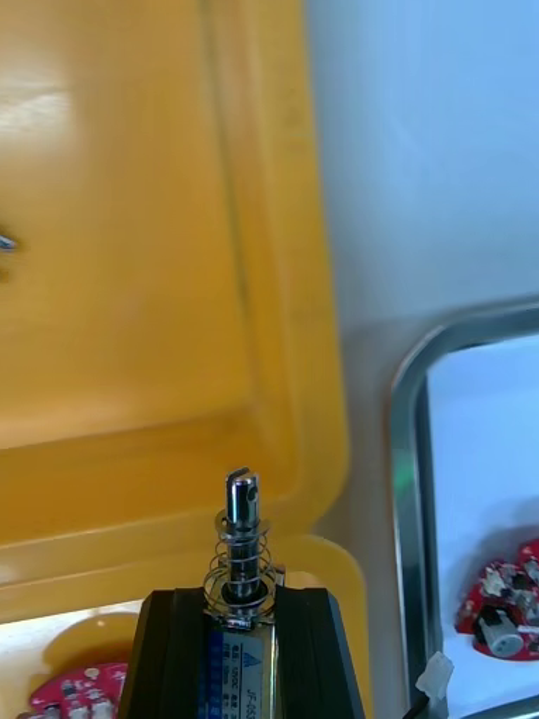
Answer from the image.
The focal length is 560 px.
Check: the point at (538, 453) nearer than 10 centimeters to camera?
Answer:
no
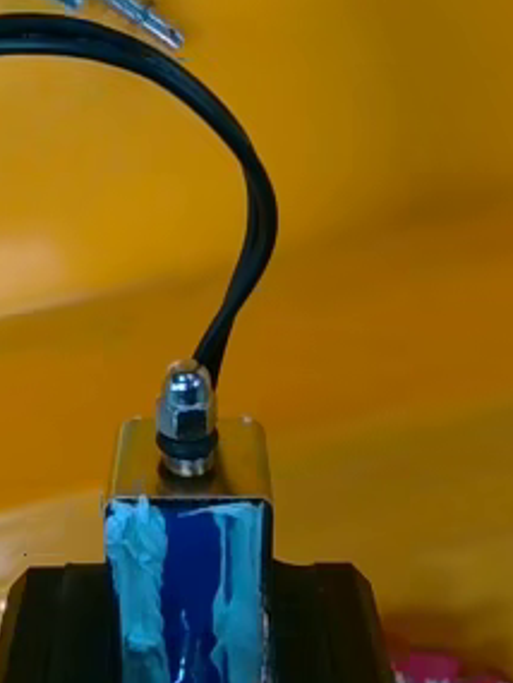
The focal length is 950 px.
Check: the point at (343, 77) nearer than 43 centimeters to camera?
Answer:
yes
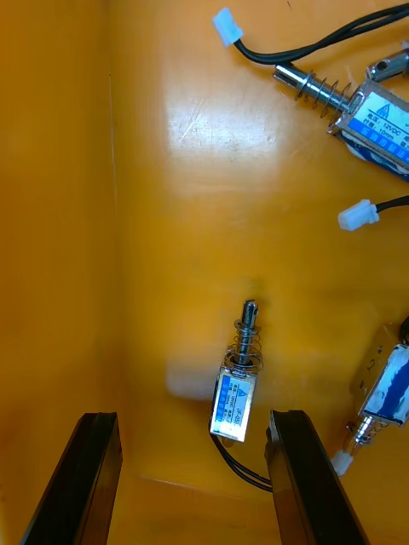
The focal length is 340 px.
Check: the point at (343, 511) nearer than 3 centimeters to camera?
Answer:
no
